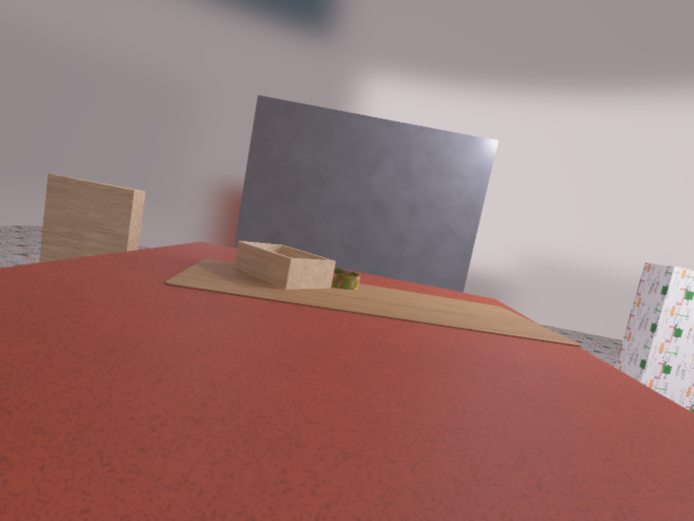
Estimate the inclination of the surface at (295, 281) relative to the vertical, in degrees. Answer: 0
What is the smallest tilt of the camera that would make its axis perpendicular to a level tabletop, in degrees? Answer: 84
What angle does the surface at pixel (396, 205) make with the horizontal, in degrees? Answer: 90
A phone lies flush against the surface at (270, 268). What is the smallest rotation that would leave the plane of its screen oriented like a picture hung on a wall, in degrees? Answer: 0
